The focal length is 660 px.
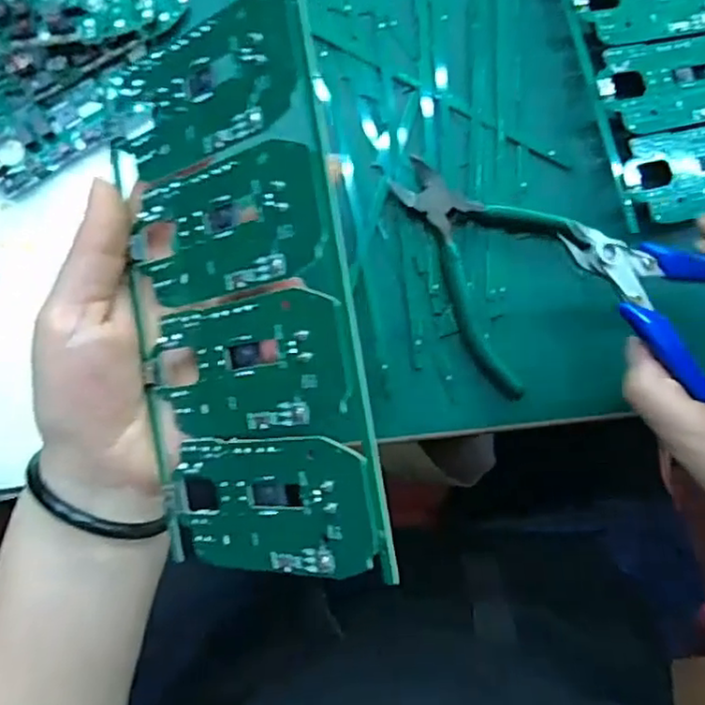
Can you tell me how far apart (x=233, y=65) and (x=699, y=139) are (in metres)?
0.248

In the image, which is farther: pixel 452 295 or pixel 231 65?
pixel 452 295

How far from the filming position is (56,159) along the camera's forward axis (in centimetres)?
31.6

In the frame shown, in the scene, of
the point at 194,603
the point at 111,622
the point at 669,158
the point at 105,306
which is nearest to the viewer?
the point at 105,306

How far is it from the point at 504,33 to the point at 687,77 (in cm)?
10.0

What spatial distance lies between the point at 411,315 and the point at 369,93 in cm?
11.6

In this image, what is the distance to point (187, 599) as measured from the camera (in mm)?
472

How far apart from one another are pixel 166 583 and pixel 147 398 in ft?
0.869

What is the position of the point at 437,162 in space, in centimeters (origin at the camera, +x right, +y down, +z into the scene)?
(4.4, -9.7, 32.9)

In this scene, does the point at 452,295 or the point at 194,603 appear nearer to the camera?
the point at 452,295

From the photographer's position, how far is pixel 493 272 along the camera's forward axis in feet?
1.093

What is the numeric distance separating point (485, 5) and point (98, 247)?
0.762ft

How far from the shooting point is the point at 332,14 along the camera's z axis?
330 mm

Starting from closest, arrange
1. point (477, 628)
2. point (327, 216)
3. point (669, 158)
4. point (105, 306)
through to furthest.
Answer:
point (327, 216) < point (105, 306) < point (669, 158) < point (477, 628)

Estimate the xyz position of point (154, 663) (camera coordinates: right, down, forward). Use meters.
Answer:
(-0.133, 0.209, 0.467)

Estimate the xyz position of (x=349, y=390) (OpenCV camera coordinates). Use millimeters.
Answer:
(-1, 11, 201)

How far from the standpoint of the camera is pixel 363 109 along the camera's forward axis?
0.332 meters

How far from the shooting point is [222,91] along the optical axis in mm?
221

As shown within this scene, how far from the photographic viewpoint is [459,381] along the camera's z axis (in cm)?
33.4

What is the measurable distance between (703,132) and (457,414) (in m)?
0.198

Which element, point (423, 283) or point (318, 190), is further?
point (423, 283)

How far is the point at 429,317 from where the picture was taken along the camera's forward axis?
0.331 meters

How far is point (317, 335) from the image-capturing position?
20.8 cm
